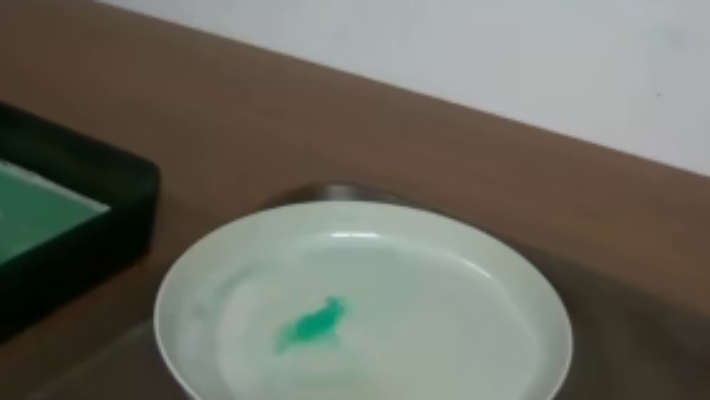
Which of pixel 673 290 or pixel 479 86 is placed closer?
pixel 673 290

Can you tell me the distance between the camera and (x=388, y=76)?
0.680 metres

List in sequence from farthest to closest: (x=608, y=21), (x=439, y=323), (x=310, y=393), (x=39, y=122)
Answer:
(x=608, y=21), (x=39, y=122), (x=439, y=323), (x=310, y=393)

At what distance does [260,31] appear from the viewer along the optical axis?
72.1cm

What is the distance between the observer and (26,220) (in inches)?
17.68

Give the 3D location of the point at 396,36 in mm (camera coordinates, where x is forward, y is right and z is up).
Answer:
(662, 35, 133)

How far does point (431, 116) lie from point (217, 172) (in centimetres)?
18.6

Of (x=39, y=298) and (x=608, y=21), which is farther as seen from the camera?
(x=608, y=21)

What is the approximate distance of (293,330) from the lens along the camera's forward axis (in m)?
0.390

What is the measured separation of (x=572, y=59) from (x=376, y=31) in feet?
0.539

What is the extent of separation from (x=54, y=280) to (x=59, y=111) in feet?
0.757

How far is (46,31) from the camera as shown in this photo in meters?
0.710

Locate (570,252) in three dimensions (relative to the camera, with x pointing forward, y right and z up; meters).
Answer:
(0.479, 0.129, -0.032)

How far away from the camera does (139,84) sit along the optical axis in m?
0.635

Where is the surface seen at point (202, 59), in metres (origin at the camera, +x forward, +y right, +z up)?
(0.688, -0.123, 0.116)

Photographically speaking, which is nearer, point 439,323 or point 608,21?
point 439,323

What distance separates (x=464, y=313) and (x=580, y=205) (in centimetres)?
16.1

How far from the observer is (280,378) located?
36.3cm

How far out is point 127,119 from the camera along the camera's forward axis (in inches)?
22.72

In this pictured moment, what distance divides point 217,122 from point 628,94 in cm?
30.1

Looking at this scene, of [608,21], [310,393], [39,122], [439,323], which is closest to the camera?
[310,393]

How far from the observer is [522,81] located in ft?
2.058

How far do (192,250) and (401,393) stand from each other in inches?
4.95
